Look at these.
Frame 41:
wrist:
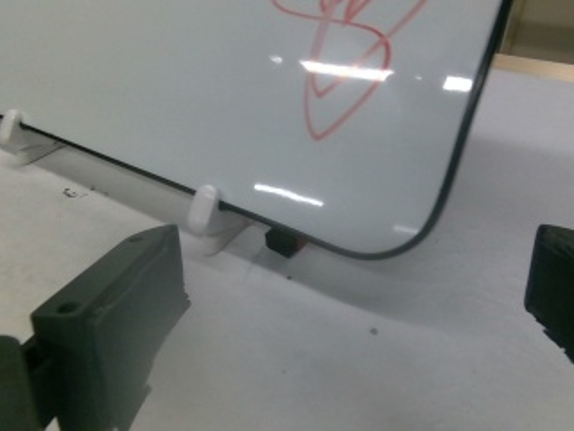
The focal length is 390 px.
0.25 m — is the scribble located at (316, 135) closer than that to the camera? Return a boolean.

True

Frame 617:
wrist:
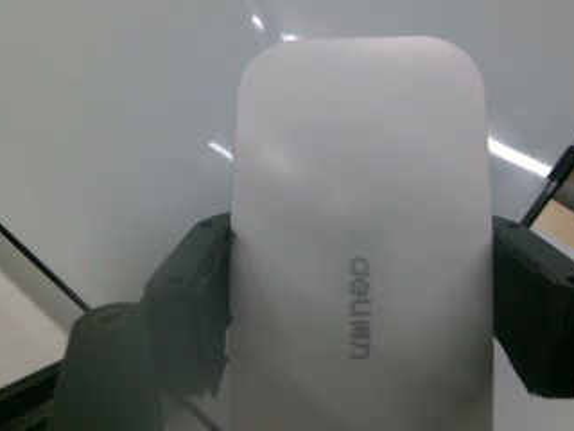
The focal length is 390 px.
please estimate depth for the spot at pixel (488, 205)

0.083 m.

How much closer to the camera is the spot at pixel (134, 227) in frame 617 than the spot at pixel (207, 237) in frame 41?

0.042 m.

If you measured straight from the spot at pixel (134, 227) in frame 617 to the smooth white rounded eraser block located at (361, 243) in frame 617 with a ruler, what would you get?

0.105 m.

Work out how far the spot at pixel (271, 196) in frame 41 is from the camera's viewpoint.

0.174 m.

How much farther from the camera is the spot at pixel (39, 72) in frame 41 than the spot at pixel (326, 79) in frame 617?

0.161 m.

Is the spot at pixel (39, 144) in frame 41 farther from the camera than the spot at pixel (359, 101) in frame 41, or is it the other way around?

The spot at pixel (39, 144) in frame 41.

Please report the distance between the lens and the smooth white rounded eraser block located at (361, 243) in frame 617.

0.085 m.

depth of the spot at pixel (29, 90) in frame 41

0.257 m.

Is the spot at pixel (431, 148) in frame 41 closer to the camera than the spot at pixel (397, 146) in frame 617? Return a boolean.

False

